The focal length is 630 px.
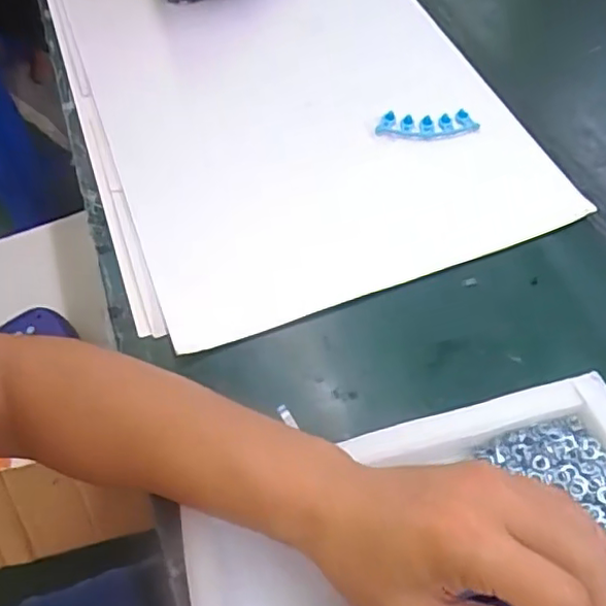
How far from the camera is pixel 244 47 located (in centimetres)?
92.4

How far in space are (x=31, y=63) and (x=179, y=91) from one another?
41.4 cm

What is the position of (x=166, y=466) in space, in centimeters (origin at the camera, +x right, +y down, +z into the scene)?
(-8.1, 9.7, 37.1)

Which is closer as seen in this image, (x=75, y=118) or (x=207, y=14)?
(x=75, y=118)

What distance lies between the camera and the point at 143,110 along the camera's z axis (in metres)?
1.13

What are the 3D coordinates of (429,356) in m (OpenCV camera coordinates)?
(0.096, 0.040, 0.479)

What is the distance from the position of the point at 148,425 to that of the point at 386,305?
20.7 cm

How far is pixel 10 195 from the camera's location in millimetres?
1413

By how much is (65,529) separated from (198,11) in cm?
73.3

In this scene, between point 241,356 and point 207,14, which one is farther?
point 207,14

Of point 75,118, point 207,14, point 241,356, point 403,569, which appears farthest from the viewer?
point 207,14

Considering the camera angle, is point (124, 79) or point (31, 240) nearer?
point (124, 79)

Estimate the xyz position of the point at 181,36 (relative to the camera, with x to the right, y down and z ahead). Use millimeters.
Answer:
(-173, -380, 895)

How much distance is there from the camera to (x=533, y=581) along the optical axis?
257mm

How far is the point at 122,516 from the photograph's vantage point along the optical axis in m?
0.89

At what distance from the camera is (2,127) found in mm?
1392

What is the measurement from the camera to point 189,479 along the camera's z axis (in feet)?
1.20

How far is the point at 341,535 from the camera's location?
1.006 feet

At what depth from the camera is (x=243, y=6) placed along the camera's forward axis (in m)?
0.83

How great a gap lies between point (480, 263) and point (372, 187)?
0.83 metres

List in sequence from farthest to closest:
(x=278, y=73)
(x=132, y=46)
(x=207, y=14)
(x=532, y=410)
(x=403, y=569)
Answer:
(x=278, y=73) → (x=132, y=46) → (x=207, y=14) → (x=532, y=410) → (x=403, y=569)

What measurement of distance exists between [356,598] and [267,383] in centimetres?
20.8
